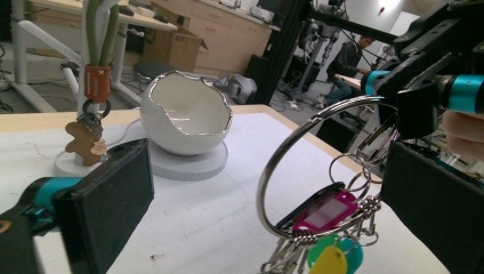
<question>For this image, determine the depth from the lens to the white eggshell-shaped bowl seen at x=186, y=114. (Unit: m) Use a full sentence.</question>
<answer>The camera is separated from the white eggshell-shaped bowl seen at x=186, y=114 by 0.426 m.</answer>
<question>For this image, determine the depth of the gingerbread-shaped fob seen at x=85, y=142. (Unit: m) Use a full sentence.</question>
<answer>The camera is separated from the gingerbread-shaped fob seen at x=85, y=142 by 0.270 m.</answer>
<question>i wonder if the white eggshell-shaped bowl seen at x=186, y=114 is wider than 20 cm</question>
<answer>no</answer>
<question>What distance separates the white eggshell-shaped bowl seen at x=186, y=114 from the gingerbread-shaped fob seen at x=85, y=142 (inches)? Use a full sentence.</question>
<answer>The white eggshell-shaped bowl seen at x=186, y=114 and the gingerbread-shaped fob seen at x=85, y=142 are 7.1 in apart.</answer>
